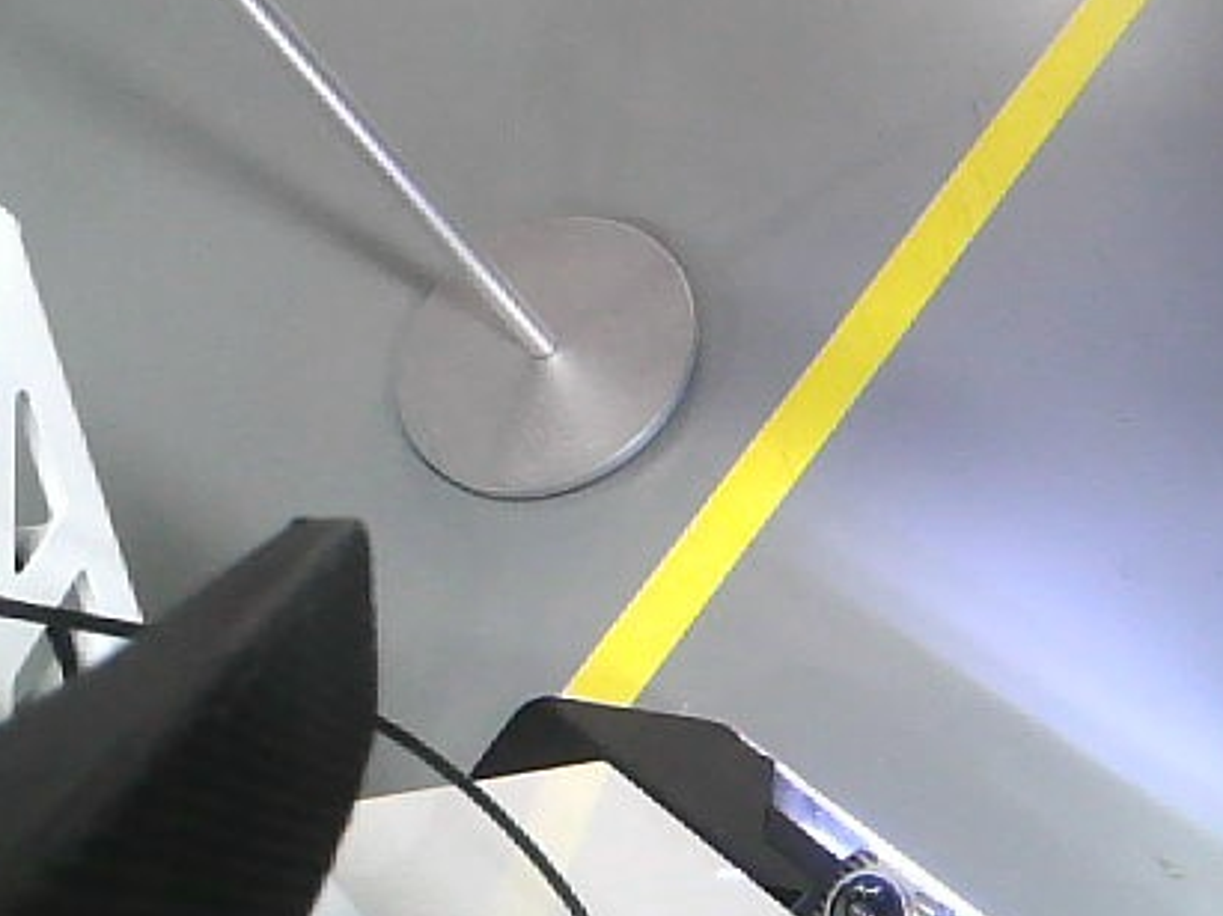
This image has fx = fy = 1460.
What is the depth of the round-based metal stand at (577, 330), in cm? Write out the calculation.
Real span ≈ 27.4 cm
Opposite edges: (434, 466), (664, 250)
Span in the image = √((664 − 434)² + (466 − 250)²) = 316 px
Distance = focal length × real span ÷ span in the image = 1460 × 27.4 ÷ 316 = 126.6 cm
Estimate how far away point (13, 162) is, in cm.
169.4
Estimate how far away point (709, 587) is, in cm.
117.4
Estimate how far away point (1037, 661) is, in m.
1.077
